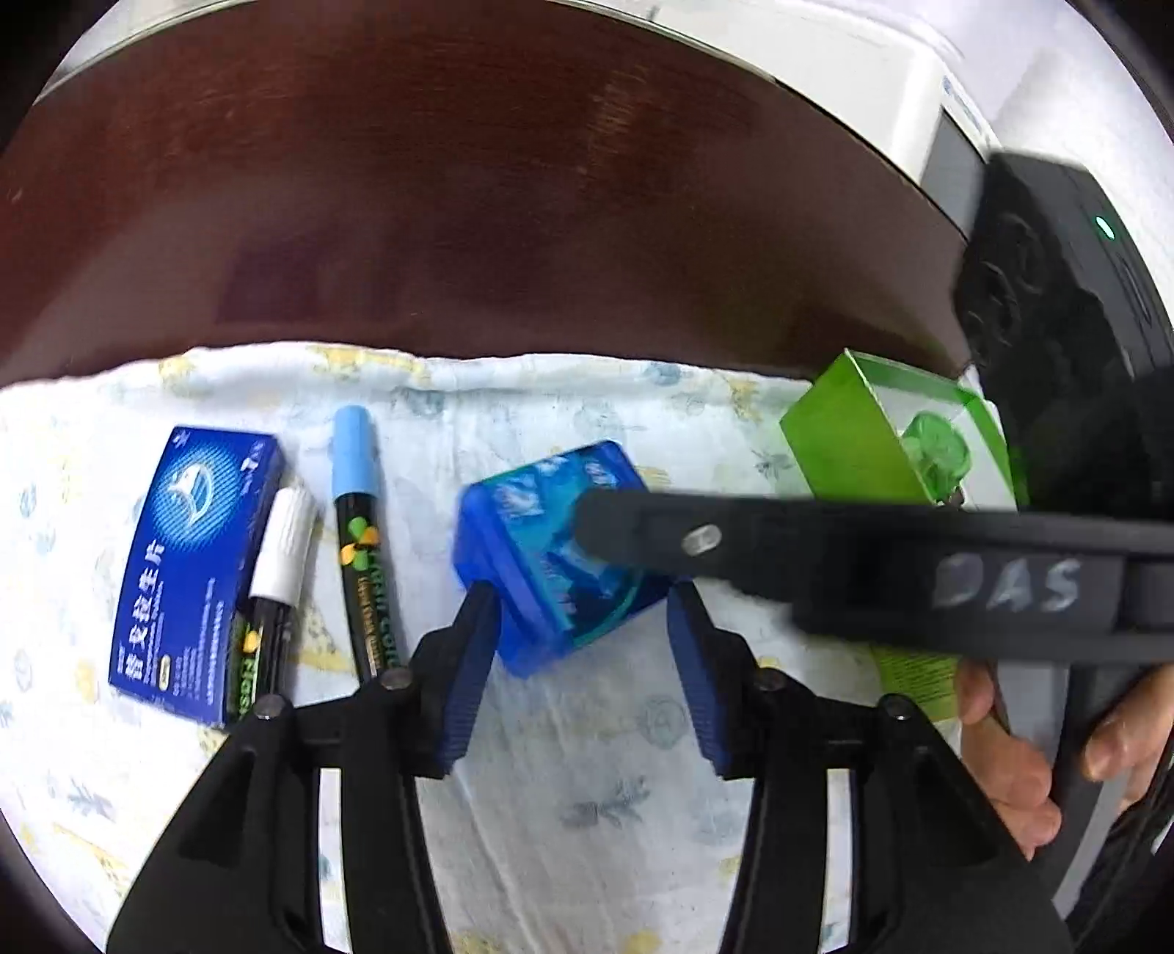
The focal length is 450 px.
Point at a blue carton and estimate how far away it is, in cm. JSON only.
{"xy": [560, 597], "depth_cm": 10.9}
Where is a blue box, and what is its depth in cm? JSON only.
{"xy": [210, 498], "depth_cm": 11.7}
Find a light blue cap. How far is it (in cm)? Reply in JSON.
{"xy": [356, 472], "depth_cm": 14.7}
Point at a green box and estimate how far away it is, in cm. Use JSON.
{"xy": [886, 432], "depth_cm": 19.1}
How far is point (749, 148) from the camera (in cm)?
12.5
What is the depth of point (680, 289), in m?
0.181
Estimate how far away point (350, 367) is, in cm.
15.4
